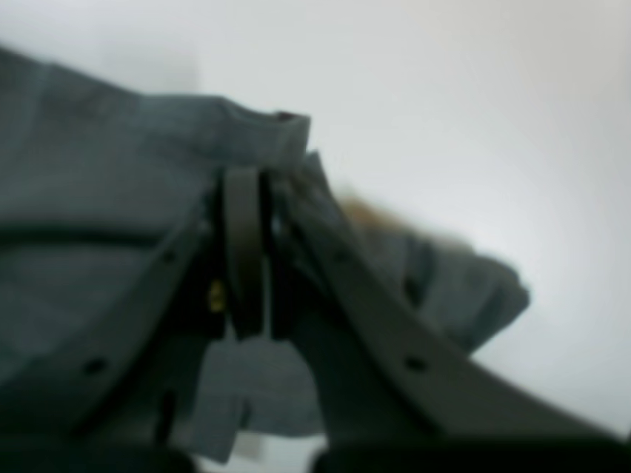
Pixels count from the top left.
How far off is the point at [217, 73] from whoever took this picture?
Answer:
Approx. 166mm
How far off is the point at [60, 411] from whoever took this picture?
Answer:
Approx. 45mm
How far off is the point at [496, 246] from whoever took this picture?
Answer:
Approx. 207mm
How far off is the point at [363, 85] from whoever took this picture?
Answer:
Approx. 178mm
